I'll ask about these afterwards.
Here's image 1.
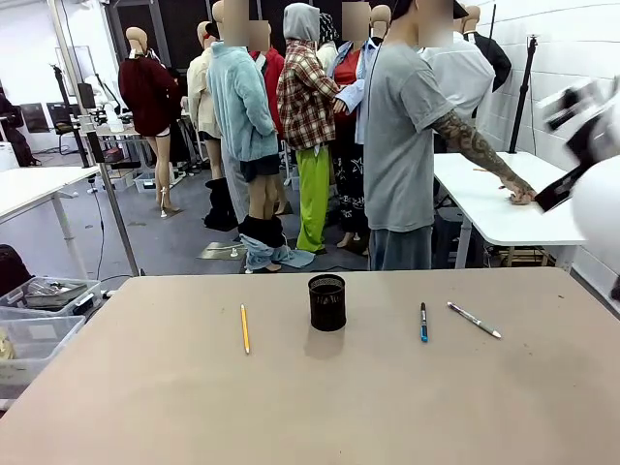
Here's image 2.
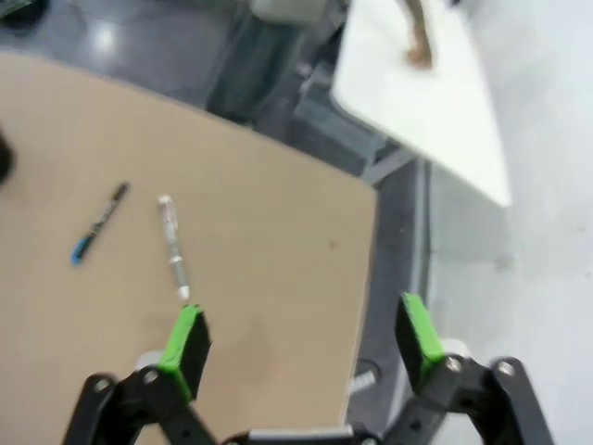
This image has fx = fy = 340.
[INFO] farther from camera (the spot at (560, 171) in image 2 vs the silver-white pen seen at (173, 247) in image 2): the spot at (560, 171) in image 2
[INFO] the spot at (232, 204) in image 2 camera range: 48.7cm
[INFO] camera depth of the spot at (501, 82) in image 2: 150.8cm
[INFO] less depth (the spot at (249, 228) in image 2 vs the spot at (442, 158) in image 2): the spot at (249, 228) in image 2
